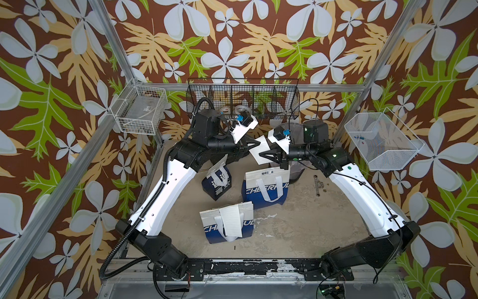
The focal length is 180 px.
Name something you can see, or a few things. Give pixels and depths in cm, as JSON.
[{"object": "black base rail", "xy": [312, 269], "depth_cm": 75.8}]
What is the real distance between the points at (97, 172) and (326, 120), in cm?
121.9
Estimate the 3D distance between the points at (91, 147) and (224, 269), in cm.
69.2
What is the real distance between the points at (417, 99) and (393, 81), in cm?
16.5
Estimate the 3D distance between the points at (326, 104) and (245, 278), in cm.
98.3
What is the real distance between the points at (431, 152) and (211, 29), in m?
0.942
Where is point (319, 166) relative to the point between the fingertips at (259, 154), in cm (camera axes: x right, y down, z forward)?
15.3, 3.8, -13.8
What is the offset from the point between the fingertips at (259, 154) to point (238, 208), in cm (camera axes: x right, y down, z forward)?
-7.7, 20.0, 1.3
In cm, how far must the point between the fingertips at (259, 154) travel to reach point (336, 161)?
25.0
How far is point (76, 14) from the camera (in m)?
0.622
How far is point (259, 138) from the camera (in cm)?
60.0
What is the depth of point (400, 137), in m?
0.746
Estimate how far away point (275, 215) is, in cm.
91.8
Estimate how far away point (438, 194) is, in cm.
60.0
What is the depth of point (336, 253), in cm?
61.4
